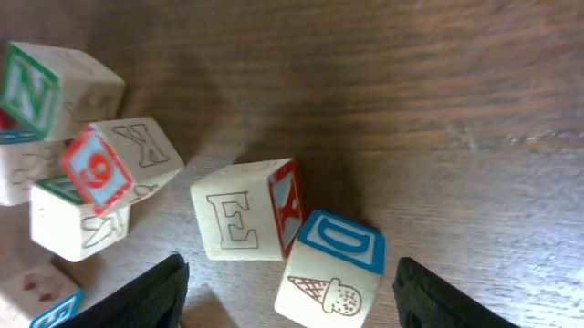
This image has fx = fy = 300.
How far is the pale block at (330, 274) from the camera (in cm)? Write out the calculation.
Actual size ≈ 2.8 cm
Opposite edges: (289, 260), (376, 290)
Apparent size = √((376 - 289)² + (290 - 260)²) = 92 px
Distance from the camera = focal length × actual size / apparent size = 300 × 2.8 / 92 = 9.1 cm
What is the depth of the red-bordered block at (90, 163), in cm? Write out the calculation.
Actual size ≈ 2.8 cm
Opposite edges: (75, 140), (116, 200)
Apparent size = √((116 - 75)² + (200 - 140)²) = 73 px
Distance from the camera = focal length × actual size / apparent size = 300 × 2.8 / 73 = 11.5 cm
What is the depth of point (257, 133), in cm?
12.4
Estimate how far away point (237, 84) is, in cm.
12.2
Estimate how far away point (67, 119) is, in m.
0.122
